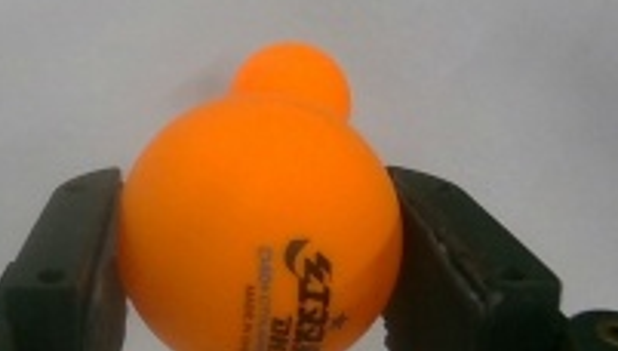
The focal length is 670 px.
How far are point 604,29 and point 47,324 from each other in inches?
14.59

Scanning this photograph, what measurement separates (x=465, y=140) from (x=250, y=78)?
4.27 inches

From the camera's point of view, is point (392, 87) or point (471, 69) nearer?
point (392, 87)

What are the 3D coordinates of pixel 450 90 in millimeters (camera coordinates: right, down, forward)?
(58, -36, 297)

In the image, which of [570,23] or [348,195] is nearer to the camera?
[348,195]

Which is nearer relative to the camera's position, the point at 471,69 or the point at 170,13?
the point at 170,13

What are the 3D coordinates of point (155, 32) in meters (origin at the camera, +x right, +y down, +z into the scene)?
(-0.058, -0.054, 0.248)

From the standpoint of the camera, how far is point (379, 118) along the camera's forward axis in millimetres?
269

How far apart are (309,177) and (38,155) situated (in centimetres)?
14.9

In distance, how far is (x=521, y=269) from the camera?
75mm

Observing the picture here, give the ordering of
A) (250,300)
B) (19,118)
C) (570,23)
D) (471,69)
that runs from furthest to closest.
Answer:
(570,23), (471,69), (19,118), (250,300)

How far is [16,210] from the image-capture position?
7.15 inches

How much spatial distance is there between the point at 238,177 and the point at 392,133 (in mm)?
201

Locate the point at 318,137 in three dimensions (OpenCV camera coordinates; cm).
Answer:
(0.1, -0.4, 7.6)

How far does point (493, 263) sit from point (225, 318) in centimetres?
2.9

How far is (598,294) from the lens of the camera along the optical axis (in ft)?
0.849

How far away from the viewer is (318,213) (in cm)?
7.0

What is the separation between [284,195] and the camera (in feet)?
0.228

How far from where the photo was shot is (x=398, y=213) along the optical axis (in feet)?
0.270

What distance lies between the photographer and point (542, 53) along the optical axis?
34.3cm

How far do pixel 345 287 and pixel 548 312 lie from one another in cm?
2.0

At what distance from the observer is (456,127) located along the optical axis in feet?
0.931

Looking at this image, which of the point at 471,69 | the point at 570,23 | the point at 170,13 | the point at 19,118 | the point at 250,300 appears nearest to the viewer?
the point at 250,300
